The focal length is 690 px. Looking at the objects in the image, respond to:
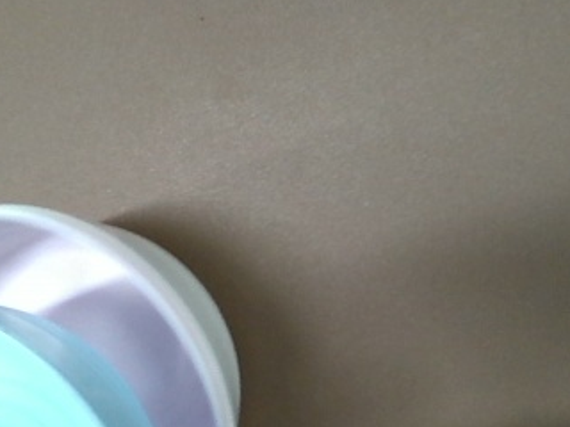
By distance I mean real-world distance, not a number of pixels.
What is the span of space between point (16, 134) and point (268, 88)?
88 mm

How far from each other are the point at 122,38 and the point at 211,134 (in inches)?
1.69

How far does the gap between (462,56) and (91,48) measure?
0.113 meters

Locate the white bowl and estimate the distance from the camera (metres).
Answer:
(218, 362), 0.205 metres

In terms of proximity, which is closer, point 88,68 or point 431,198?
point 431,198

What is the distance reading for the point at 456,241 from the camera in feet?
0.657

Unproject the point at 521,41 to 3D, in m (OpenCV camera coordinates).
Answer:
(0.062, -0.045, 0.197)

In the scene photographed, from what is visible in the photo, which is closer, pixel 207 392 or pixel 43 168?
pixel 207 392

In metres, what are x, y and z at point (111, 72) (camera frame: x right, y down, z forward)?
(-0.056, -0.045, 0.223)

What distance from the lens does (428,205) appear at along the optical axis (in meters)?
0.202

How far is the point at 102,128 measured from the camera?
22.3 cm

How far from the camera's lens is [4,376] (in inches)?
6.77

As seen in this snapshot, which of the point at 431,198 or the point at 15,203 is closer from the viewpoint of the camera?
the point at 431,198

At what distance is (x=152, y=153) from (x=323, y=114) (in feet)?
0.181

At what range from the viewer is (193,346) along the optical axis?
0.203 metres

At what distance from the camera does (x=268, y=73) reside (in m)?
0.212

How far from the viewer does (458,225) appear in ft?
0.656

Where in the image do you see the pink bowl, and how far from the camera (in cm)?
[102, 308], 21.8 cm

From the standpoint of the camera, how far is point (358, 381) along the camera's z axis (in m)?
0.206
